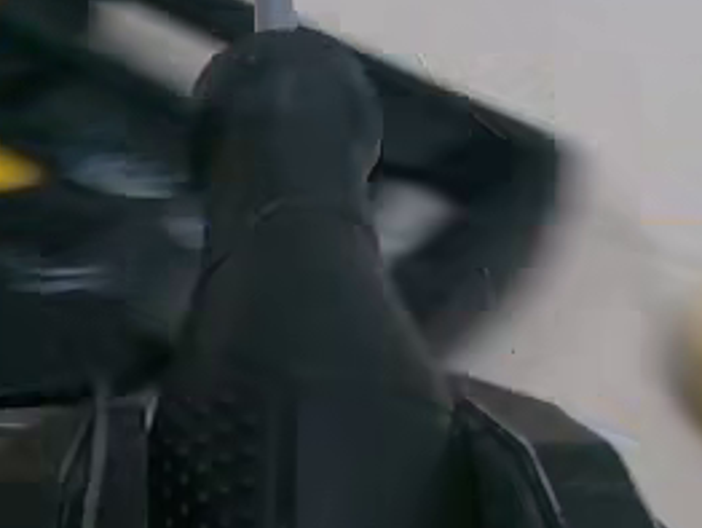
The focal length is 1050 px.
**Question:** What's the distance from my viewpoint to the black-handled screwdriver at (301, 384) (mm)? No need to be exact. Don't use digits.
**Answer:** eighty-two millimetres

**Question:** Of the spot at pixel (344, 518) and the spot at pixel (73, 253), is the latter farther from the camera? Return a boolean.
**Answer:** true

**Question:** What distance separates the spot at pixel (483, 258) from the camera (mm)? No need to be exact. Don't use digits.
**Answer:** two hundred twenty-five millimetres

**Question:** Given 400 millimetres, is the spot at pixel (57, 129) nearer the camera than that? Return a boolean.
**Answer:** true

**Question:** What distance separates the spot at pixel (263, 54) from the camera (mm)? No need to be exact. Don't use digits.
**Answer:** one hundred thirty-five millimetres

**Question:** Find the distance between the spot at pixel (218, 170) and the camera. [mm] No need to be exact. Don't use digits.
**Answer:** one hundred twenty-one millimetres

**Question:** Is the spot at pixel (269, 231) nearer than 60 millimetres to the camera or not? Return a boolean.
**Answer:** false

